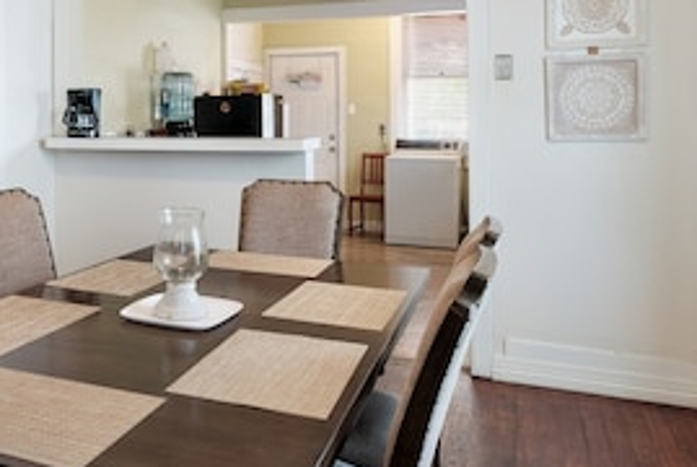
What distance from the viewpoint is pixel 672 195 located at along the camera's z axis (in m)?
3.41

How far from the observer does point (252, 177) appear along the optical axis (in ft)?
12.5

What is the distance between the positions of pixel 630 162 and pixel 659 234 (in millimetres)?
315

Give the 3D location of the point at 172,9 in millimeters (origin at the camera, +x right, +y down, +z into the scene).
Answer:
(-1433, -1841, 5605)

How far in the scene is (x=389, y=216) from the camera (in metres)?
7.32

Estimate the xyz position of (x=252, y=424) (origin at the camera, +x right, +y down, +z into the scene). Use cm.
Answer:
(-16, 30, 119)

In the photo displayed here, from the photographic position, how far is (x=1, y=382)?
4.07 ft

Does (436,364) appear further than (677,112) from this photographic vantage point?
No

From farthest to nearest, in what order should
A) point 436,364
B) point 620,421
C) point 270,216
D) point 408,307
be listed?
point 620,421 > point 270,216 > point 408,307 > point 436,364

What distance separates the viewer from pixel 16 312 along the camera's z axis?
5.46ft

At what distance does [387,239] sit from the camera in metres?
7.38

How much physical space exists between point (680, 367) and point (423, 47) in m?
5.16

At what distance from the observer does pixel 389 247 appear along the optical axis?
719cm

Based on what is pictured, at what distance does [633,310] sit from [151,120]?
3.52 metres

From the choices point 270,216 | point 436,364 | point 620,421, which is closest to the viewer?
point 436,364

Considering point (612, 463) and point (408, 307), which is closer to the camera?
point (408, 307)

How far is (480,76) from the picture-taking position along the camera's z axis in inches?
135

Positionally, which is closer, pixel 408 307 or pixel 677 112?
pixel 408 307

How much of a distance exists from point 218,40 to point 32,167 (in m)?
3.34

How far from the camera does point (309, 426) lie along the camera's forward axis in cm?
120

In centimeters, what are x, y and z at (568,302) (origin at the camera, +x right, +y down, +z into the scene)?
(89, 27, 356)

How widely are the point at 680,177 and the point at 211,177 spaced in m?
2.09

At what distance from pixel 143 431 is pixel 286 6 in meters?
5.97
